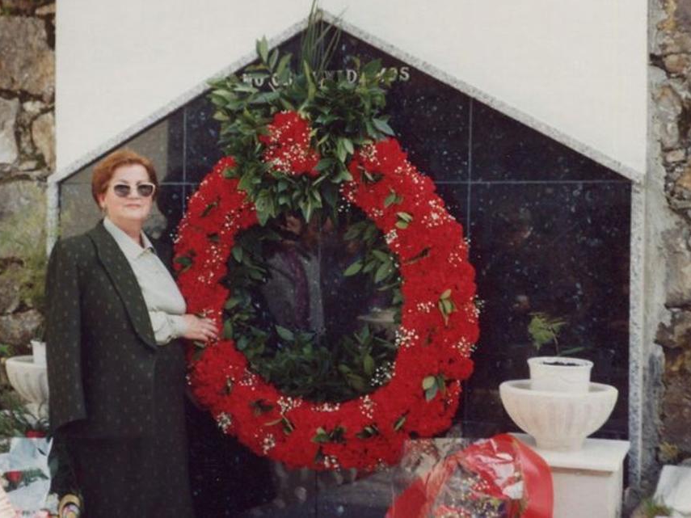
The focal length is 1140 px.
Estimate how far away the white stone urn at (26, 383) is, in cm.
460.9
